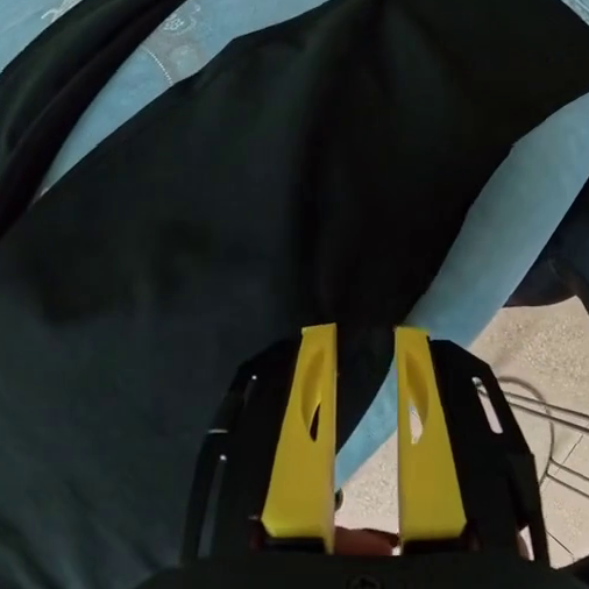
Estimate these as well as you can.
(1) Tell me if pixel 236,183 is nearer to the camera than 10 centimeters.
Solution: no
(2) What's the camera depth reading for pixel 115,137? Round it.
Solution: roughly 18 centimeters
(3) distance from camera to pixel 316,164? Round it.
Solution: roughly 18 centimeters
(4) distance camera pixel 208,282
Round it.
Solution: roughly 17 centimeters
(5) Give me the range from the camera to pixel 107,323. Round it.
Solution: roughly 16 centimeters
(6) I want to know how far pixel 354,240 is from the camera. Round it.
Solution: roughly 17 centimeters
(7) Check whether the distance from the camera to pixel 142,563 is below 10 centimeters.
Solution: no
